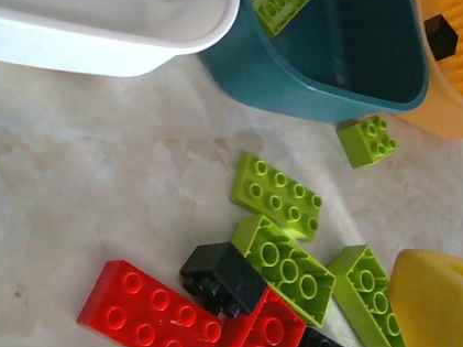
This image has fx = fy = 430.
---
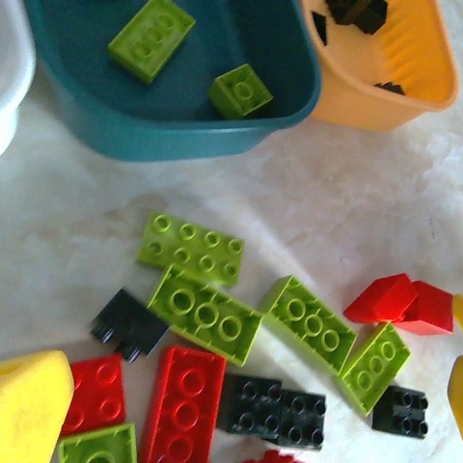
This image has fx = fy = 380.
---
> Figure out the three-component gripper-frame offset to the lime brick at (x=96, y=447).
left by 75 millimetres / down by 91 millimetres / forward by 42 millimetres
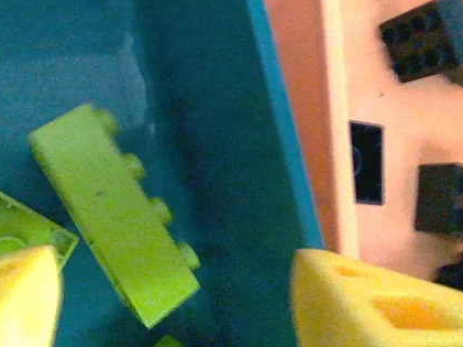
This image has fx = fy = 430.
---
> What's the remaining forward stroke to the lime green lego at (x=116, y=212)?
29 millimetres
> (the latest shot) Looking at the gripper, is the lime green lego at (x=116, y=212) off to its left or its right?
left
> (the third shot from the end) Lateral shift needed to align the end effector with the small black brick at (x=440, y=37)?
right by 256 millimetres
